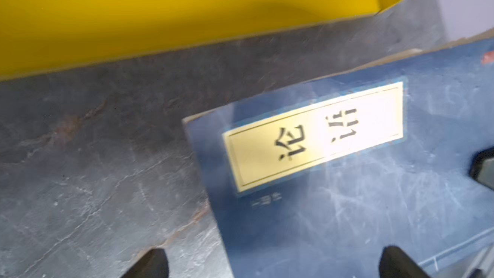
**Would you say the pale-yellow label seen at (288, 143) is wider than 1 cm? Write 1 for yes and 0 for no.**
1

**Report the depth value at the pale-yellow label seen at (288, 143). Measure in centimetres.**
Approx. 11.2 cm.

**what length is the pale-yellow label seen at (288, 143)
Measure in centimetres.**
Approx. 8.7 cm.

